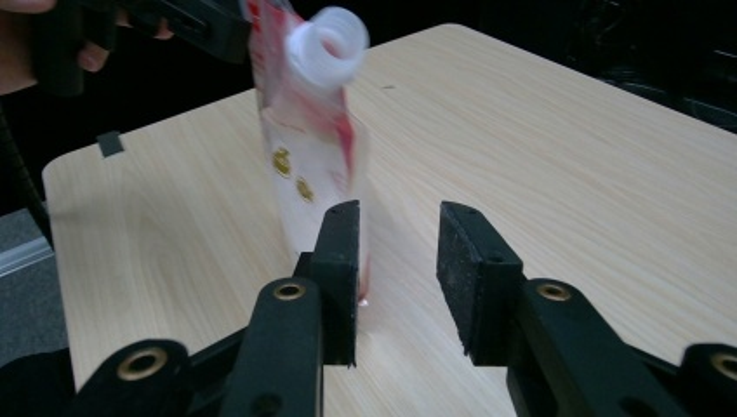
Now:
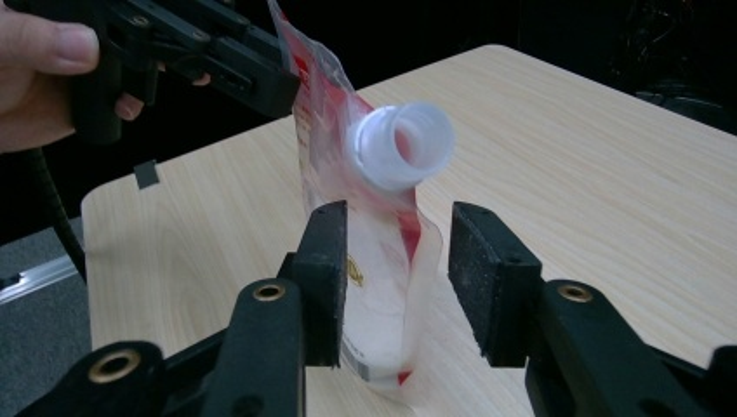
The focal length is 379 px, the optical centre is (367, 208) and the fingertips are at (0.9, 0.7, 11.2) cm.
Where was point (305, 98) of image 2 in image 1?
[257, 43]
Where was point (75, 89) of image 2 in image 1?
[35, 35]
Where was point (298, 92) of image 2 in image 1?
[250, 38]
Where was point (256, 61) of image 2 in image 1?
[210, 6]
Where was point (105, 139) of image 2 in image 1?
[67, 92]
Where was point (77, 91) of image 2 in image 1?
[37, 37]
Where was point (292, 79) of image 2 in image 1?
[245, 23]
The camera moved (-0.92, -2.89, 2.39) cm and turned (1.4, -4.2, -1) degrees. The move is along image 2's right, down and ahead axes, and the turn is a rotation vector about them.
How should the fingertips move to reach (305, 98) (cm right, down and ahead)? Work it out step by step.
In image 1: (257, 43)
Lens distortion: small
With the camera's turn undone = (257, 43) rotated by (-1.4, 4.2, 1) degrees = (290, 55)
Shift in y = 55 − 98 = -43 px
Pixels from centre = 55 − 208 = -153 px
Depth = (focal length × move down − pixels from centre × move ahead) / shift = (379 × (-2.89) − (-153) × 2.39) / (-43) = (-1095.31 − (-365.67)) / (-43) = -729.64 / (-43) = 17.0 cm
Right of the camera = (x − centre x) × depth / focal length = (305 − 367) × 17.0 / 379 = -2.8 cm
Down from the camera = (y − centre y) × depth / focal length = (98 − 208) × 17.0 / 379 = -4.9 cm
From the fingertips = (right, down, depth) − fingertips = (-2.8, -4.9, 17.0) − (0.9, 0.7, 11.2) = (-3.7, -5.6, 5.8) cm
If I closed now, would that point be between the fingertips? no
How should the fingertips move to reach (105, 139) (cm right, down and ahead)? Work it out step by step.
In image 1: (67, 92)
Lens distortion: small
With the camera's turn undone = (67, 92) rotated by (-1.4, 4.2, 1) degrees = (113, 103)
Shift in y = 103 − 139 = -36 px
Pixels from centre = 103 − 208 = -105 px
Depth = (focal length × move down − pixels from centre × move ahead) / shift = (379 × (-2.89) − (-105) × 2.39) / (-36) = (-1095.31 − (-250.95)) / (-36) = -844.36 / (-36) = 23.5 cm
Right of the camera ≈ -16.4 cm
Down from the camera ≈ -4.3 cm
From the fingertips = (right, down, depth) − fingertips = (-16.4, -4.3, 23.5) − (0.9, 0.7, 11.2) = (-17.3, -5.0, 12.3) cm
If I closed now, would that point be between the fingertips? no
